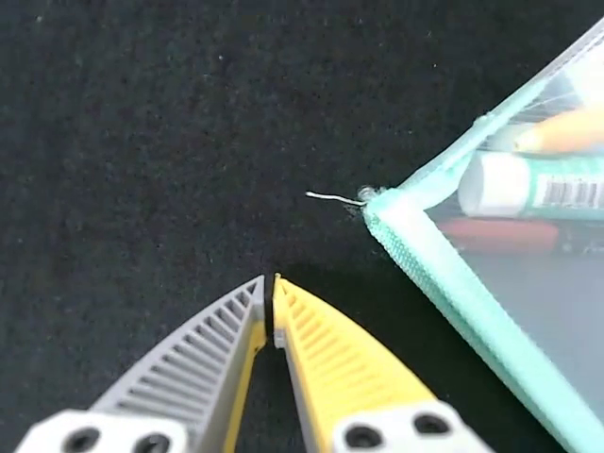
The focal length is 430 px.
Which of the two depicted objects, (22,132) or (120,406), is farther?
(22,132)

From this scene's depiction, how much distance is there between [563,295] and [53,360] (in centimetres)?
17.1

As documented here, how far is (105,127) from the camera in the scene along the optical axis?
0.15m

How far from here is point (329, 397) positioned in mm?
85

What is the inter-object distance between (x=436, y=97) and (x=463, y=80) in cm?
1.2

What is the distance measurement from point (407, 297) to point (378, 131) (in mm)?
58

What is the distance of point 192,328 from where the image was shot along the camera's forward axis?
0.341 ft

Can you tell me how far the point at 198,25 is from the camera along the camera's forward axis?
0.15m

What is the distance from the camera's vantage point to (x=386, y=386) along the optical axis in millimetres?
87

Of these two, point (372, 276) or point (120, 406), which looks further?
point (372, 276)

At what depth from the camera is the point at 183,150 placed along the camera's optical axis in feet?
0.49

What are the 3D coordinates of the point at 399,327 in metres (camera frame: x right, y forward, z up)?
(0.037, 0.146, -0.036)

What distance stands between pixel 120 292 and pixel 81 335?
0.73 inches

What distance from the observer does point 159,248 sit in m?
0.14

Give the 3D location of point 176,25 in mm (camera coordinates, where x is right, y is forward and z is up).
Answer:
(-40, 151, 68)

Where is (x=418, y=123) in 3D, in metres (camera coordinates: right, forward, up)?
(0.045, 0.151, 0.034)

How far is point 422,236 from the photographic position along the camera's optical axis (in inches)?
4.58

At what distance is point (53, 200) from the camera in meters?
0.14

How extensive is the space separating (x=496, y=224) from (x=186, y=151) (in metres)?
0.11

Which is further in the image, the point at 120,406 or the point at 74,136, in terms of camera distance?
the point at 74,136

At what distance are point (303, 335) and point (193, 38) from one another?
0.11m
